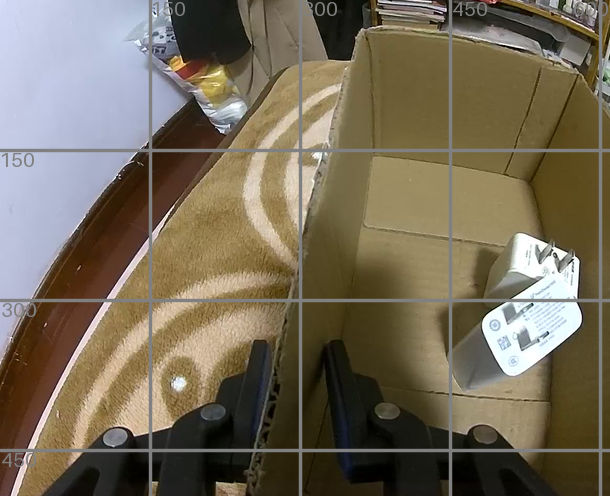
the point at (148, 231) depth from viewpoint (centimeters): 89.2
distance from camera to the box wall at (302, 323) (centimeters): 8.8
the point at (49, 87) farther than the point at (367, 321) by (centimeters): 37.7
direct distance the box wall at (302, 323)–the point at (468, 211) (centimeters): 16.7
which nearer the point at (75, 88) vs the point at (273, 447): point at (273, 447)
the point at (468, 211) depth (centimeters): 20.2
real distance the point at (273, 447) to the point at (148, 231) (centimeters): 94.9
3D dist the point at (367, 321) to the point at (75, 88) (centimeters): 92.1
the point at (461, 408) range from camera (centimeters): 14.3
